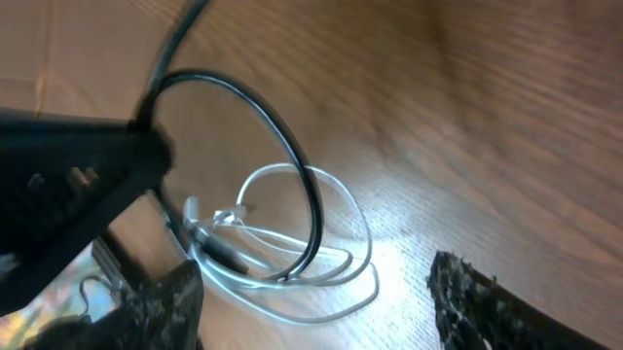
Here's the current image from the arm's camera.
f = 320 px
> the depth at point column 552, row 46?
approx. 20.2 centimetres
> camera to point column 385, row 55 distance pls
approx. 26.3 centimetres
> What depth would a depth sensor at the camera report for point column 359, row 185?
approx. 28.8 centimetres
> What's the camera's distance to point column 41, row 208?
approx. 10.5 centimetres
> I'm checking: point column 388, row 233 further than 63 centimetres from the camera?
no
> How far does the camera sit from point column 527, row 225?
approx. 21.9 centimetres
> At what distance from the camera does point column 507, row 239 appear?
approx. 22.6 centimetres
